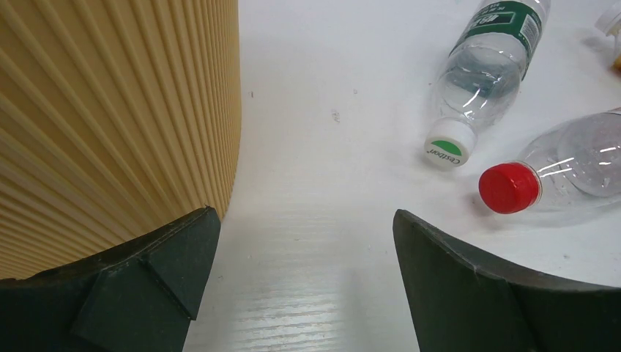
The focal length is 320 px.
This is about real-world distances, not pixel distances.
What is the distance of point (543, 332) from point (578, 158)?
209mm

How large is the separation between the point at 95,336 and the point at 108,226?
6.8cm

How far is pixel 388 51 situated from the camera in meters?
0.321

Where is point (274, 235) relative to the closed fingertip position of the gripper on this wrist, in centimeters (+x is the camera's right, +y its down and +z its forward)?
(-2.2, 2.0, 5.9)

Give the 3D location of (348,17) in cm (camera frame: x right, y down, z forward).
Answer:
(3.6, -17.6, 34.5)

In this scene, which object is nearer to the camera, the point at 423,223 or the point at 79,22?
the point at 79,22

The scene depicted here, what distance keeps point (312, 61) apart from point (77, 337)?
0.922 feet

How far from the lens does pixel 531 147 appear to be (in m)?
0.245

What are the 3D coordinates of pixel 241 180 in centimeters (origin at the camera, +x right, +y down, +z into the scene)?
(-5.3, 0.0, 22.7)

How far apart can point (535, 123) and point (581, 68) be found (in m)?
0.120

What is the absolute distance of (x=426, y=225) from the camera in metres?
0.117

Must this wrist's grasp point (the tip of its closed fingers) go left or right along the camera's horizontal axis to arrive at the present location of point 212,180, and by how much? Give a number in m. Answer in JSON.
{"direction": "left", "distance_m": 0.048}

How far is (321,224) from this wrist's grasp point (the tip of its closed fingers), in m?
0.068

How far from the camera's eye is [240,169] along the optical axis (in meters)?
0.232

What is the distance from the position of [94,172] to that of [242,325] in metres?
0.120

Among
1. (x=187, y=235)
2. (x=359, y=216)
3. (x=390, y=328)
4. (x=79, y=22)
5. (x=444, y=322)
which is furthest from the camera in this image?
(x=359, y=216)

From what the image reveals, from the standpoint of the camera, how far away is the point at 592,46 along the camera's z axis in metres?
0.360

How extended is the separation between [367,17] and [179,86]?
303 mm

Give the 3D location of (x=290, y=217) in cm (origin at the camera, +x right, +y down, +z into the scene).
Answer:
(-1.7, 2.6, 21.6)

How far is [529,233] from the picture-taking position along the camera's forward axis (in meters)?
0.226

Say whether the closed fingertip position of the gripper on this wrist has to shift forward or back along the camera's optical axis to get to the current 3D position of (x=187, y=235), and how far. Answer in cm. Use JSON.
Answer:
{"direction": "back", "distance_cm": 3.6}

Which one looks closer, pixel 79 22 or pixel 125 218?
pixel 79 22

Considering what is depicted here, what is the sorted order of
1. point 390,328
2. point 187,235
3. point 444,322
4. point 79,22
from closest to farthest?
1. point 79,22
2. point 444,322
3. point 187,235
4. point 390,328

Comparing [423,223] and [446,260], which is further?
[423,223]

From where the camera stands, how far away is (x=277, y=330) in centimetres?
17.9

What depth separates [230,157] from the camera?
0.199 m

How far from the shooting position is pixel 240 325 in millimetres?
179
